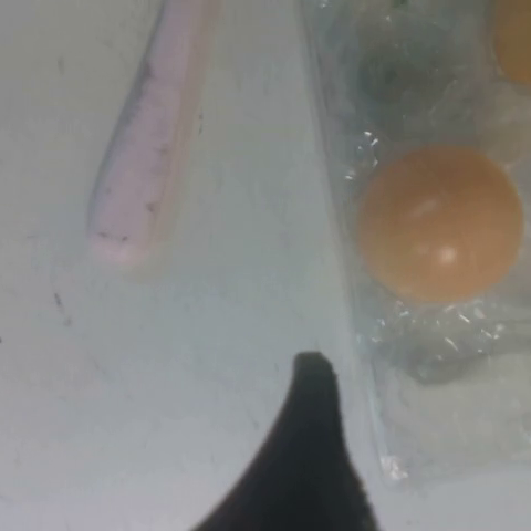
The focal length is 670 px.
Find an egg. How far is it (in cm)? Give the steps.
Pixel: (441, 216)
Edge pixels: (357, 224), (522, 224)
Apparent span = 522 - 357 = 165 px
Physical span: about 4.6 cm
Distance = focal length * physical span / apparent span = 670 * 4.6 / 165 = 18.7 cm
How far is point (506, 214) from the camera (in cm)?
17.3
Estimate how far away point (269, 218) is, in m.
0.223
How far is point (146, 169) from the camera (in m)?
0.217
